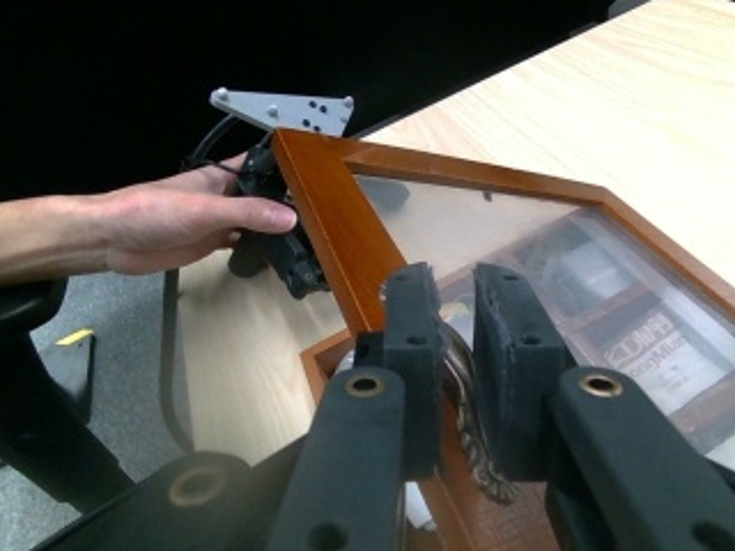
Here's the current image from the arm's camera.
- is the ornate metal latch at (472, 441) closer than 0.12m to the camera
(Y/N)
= Y.
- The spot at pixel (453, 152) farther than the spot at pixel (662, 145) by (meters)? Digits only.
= 0.077
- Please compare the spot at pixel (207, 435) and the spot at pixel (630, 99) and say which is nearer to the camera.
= spot at pixel (207, 435)
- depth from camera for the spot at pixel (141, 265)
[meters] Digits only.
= 0.346
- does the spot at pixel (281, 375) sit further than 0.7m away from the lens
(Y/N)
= N.
